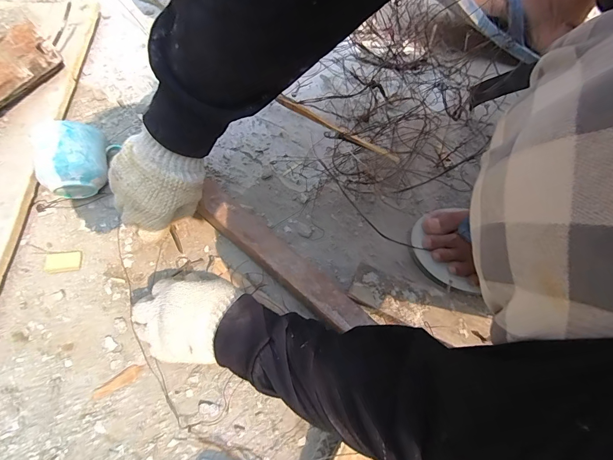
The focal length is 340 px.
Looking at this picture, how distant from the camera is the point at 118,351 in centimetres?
39.3

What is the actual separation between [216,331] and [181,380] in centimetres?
11.3

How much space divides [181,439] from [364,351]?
0.25 m

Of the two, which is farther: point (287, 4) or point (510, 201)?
point (287, 4)

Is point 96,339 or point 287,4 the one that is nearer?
point 287,4

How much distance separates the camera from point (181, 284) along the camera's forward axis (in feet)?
1.13

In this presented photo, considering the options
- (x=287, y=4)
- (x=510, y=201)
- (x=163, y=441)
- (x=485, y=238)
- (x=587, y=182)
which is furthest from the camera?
(x=163, y=441)

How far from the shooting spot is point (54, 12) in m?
0.52

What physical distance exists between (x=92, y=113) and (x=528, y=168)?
0.56 meters

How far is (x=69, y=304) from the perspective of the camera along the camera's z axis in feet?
1.35

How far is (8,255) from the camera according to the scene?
0.41 meters

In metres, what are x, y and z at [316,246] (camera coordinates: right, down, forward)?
(0.013, 0.021, 0.434)

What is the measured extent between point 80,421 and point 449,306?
42.0cm

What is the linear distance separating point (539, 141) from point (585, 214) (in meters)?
0.03

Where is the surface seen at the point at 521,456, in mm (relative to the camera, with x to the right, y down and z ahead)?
(87, 92, 138)

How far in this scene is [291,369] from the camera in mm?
270

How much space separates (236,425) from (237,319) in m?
0.14

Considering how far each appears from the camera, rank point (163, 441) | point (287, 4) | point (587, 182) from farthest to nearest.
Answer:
1. point (163, 441)
2. point (287, 4)
3. point (587, 182)

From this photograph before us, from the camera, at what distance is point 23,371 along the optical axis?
1.267ft

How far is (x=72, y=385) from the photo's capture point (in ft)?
1.25

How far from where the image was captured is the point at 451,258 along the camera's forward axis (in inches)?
16.14

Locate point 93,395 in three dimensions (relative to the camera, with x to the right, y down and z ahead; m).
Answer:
(-0.237, 0.185, 0.378)

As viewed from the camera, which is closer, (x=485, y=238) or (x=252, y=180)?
(x=485, y=238)
